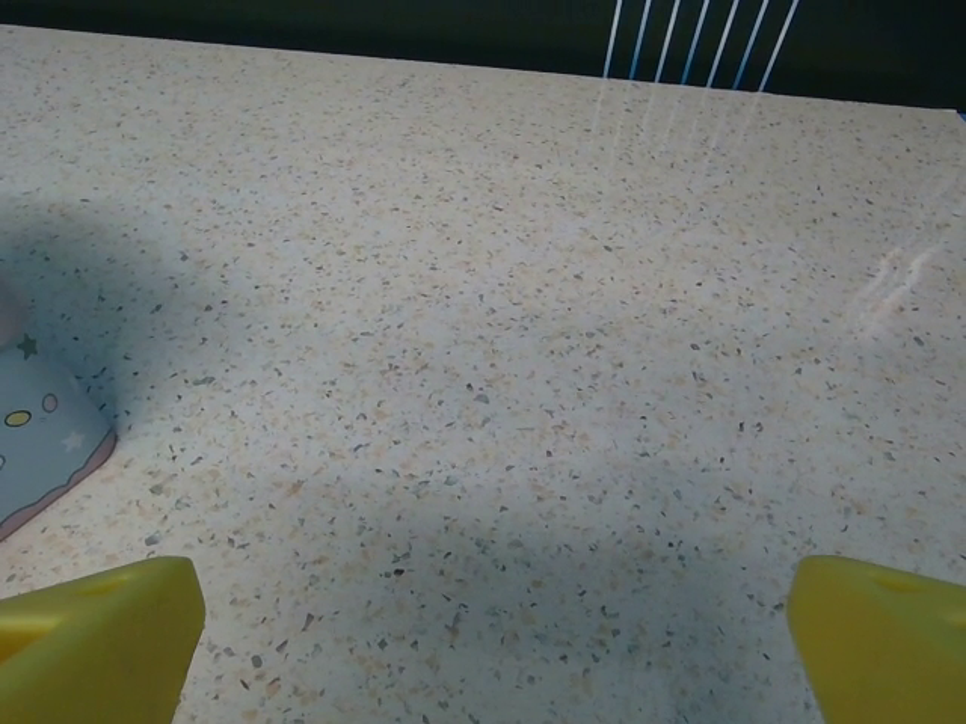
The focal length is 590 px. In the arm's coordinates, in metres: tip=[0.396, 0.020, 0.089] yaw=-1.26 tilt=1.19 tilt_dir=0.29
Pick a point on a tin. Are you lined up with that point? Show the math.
Tin: at (38, 438)
Going straight down, the gripper lands at: (473, 705)
Offset right in the image: about -0.125 m
Offset up in the image: about 0.059 m
Image right, in the arm's axes = (cos(yaw), sin(yaw)) = (cos(-1.26), sin(-1.26)) = (0.306, -0.952)
Image up, in the arm's axes = (-sin(yaw), cos(yaw)) = (0.952, 0.306)
Move = offset right * image right + offset up * image up = -0.125 * (0.306, -0.952) + 0.059 * (0.952, 0.306) = (0.018, 0.137) m
Goal = tip + move = (0.396, 0.020) + (0.018, 0.137) = (0.414, 0.157) m
Distance to move = sqrt(0.018^2 + 0.137^2) = 0.138 m
Lined up (within 0.02 m)? 0.138 >= 0.02, so no
